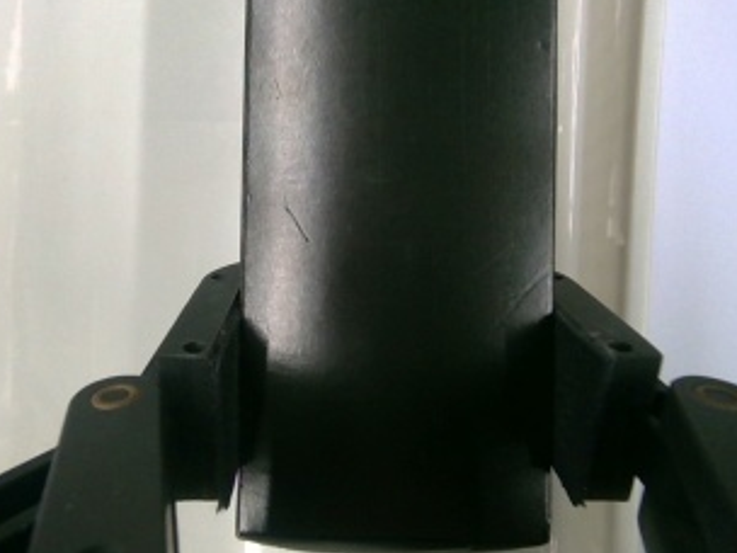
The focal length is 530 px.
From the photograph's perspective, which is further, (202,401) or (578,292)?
(578,292)

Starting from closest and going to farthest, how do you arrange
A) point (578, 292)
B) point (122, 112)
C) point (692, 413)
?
1. point (692, 413)
2. point (578, 292)
3. point (122, 112)

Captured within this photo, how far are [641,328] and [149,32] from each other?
171 mm

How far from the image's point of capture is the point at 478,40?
80 mm

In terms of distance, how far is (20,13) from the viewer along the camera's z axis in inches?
6.11

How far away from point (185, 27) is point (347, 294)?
12.0 centimetres

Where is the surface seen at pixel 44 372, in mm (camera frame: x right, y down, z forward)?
(-104, 31, 160)

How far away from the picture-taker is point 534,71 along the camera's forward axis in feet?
0.265

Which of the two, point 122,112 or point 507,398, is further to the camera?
point 122,112

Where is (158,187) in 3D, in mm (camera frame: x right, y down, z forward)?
(-65, -27, 157)

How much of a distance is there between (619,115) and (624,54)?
0.056ft

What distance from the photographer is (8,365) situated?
16.0cm

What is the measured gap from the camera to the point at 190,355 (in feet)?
0.228

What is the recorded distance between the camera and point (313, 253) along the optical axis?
0.267 feet

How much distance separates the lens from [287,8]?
3.15 inches

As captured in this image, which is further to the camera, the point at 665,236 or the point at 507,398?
the point at 665,236

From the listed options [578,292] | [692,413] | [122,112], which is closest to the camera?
[692,413]

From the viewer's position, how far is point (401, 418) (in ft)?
0.269

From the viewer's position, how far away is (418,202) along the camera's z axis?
8.1cm

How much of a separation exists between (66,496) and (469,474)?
5.7 centimetres

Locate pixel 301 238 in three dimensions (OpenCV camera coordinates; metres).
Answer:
(-0.011, -0.006, 0.081)

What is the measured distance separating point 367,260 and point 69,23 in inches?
5.57

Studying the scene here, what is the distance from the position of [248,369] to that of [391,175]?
0.124ft
